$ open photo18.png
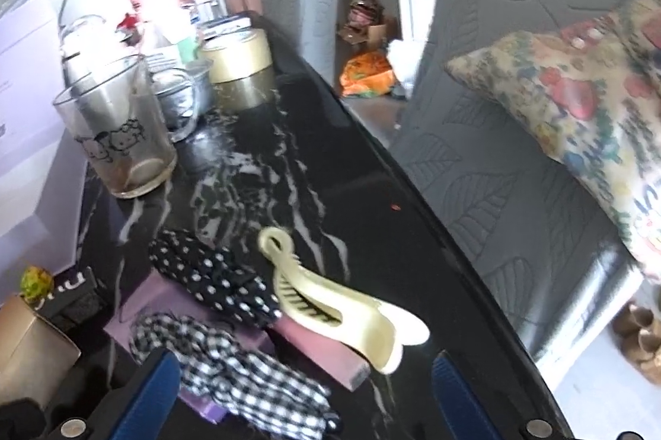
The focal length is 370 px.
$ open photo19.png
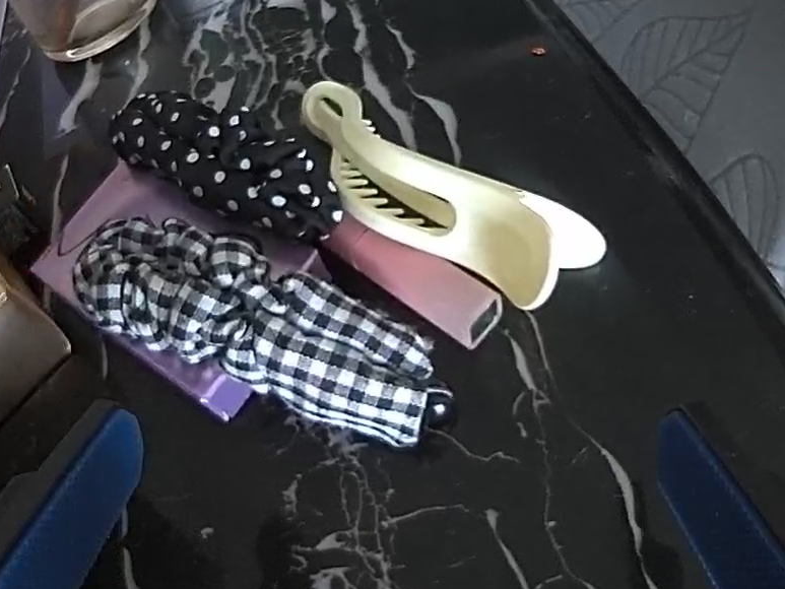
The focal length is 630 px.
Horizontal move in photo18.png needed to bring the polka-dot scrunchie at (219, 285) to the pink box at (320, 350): right.
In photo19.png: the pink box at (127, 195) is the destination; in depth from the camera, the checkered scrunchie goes farther
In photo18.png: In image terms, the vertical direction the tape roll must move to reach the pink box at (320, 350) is down.
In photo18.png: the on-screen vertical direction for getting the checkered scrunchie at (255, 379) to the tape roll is up
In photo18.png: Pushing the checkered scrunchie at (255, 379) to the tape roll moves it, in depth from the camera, farther
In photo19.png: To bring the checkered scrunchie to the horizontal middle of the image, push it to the right.
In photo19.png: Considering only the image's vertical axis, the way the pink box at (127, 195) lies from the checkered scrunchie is up.
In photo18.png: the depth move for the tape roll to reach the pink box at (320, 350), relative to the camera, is closer
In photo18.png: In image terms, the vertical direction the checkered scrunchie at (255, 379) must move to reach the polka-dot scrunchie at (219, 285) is up.
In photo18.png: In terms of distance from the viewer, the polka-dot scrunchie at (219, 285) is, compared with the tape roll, closer.
